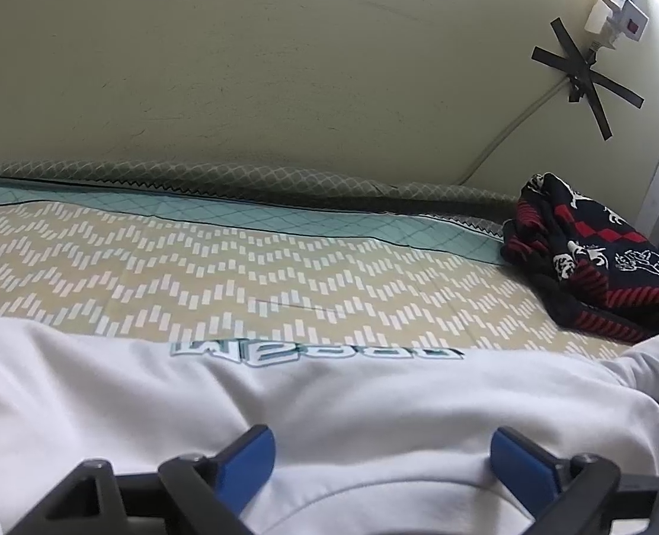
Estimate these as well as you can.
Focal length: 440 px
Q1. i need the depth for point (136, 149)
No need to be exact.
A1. approximately 0.47 m

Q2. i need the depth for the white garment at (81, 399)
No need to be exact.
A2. approximately 0.14 m

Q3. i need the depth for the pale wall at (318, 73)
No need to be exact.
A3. approximately 0.48 m

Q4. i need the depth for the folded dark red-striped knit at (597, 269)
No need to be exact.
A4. approximately 0.38 m

